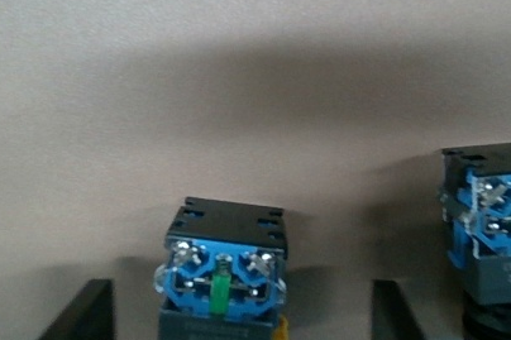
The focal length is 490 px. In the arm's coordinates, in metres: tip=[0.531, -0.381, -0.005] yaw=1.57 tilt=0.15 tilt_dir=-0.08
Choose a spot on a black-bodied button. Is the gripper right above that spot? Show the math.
Black-bodied button: at (221, 287)
Where the gripper would land: (242, 295)
Gap right in the image ≈ -0.003 m
Gap up in the image ≈ 0.019 m
Image right, in the arm's axes = (cos(yaw), sin(yaw)) = (cos(1.57), sin(1.57)) = (0.001, 1.000)
Image up, in the arm's axes = (-sin(yaw), cos(yaw)) = (-1.000, 0.001)
Move = gap right × image right + gap up × image up = -0.003 × (0.001, 1.000) + 0.019 × (-1.000, 0.001) = (-0.019, -0.003) m
Target = tip + move = (0.531, -0.381) + (-0.019, -0.003) = (0.512, -0.384) m
Length of the move = √((-0.019)² + (-0.003)²) = 0.019 m
Lined up (within 0.02 m)? 0.019 < 0.02, so yes
